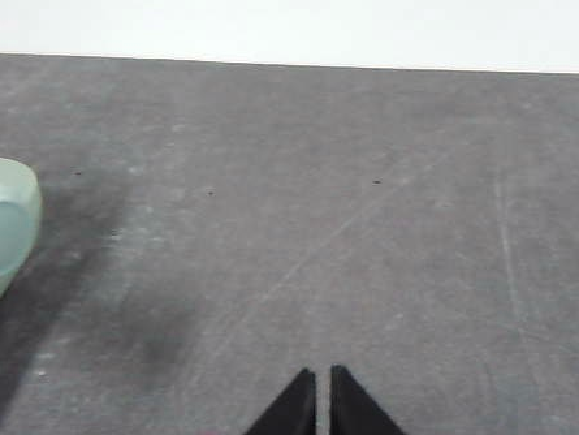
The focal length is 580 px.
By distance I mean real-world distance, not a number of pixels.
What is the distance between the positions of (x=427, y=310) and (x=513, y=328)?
46 millimetres

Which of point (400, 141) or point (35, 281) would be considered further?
point (400, 141)

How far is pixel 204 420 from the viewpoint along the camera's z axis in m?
0.254

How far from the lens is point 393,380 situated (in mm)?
275

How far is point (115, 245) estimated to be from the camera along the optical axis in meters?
0.369

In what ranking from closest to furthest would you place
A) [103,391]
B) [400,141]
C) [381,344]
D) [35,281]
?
[103,391], [381,344], [35,281], [400,141]

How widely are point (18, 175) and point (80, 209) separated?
0.248ft

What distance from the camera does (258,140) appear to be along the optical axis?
510mm

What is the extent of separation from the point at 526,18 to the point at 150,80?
42.0 centimetres

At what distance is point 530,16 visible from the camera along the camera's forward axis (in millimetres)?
660

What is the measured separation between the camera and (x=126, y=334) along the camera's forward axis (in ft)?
0.983

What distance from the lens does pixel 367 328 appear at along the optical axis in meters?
0.306

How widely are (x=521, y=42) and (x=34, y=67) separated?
0.538 m

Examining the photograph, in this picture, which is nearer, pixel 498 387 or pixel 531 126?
pixel 498 387

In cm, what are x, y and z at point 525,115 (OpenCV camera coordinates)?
(23.4, -10.2, 57.9)

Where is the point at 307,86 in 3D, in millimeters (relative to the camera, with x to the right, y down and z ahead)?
(20, -139, 631)

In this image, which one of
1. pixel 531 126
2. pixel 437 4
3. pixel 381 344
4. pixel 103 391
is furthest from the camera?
pixel 437 4

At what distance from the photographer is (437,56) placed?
68.6 centimetres

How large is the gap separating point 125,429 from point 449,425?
140 mm

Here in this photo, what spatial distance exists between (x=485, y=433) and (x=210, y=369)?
0.425 ft

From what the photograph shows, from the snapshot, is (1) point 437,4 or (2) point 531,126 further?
(1) point 437,4

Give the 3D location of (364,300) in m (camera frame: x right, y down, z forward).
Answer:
(0.042, 0.047, 0.326)

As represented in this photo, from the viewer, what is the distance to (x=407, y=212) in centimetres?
41.1
